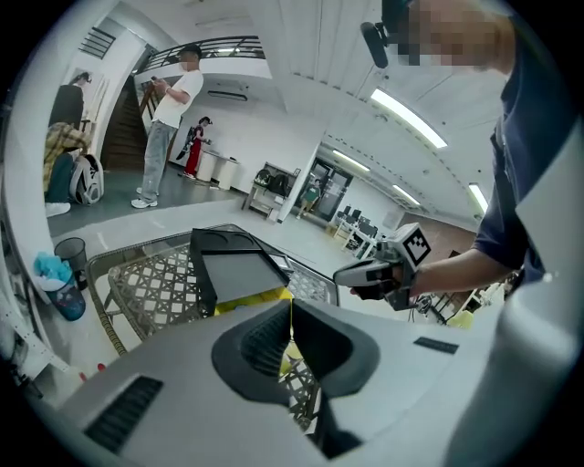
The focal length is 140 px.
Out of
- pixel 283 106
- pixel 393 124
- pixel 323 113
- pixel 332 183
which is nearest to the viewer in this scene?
pixel 393 124

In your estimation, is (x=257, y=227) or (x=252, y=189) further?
(x=252, y=189)

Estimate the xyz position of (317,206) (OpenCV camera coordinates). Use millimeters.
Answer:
(989, -988, 5205)

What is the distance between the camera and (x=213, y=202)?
2.018 m

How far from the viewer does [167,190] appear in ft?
5.190

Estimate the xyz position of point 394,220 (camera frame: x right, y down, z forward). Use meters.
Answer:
(4.305, -0.498, 4.966)

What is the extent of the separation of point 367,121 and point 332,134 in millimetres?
1364

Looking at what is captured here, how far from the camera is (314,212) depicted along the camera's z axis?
5269mm

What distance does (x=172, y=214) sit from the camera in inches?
50.28

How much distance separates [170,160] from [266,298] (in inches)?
195.08

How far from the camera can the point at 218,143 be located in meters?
2.993

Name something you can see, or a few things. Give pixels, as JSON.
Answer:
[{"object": "bin", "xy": [67, 288]}]

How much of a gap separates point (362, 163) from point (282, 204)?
8.338 ft

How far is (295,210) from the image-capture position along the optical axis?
5.126m

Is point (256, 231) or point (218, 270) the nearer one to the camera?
point (218, 270)

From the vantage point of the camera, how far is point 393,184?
3.617 metres

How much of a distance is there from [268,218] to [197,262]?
3.051 meters

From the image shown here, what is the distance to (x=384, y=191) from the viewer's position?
4424 millimetres
